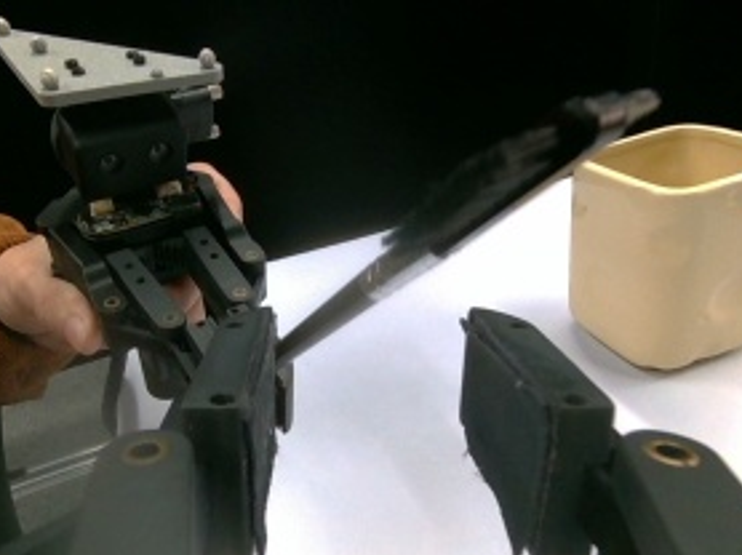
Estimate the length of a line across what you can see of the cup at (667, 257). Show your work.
Physical size ≈ 13.7 cm
Endpoints: (640, 363), (701, 125)
Size in the image = √((701 - 640)² + (363 - 125)²) = 246 px
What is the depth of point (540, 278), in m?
0.427
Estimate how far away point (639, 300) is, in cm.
29.9
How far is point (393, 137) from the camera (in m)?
0.922
